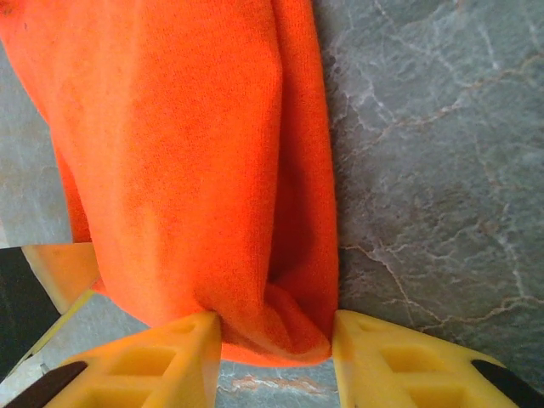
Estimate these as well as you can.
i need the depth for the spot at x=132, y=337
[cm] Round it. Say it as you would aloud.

Seven centimetres.

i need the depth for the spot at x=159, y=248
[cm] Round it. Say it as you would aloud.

Eleven centimetres.

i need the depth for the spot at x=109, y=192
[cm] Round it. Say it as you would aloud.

Thirteen centimetres.

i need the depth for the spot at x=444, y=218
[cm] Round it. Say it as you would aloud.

Seven centimetres.

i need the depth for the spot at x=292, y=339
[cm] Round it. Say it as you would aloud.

Nine centimetres.

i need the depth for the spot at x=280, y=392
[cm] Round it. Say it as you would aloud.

Twelve centimetres.

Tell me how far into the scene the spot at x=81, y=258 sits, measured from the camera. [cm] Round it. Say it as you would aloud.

Eighteen centimetres.

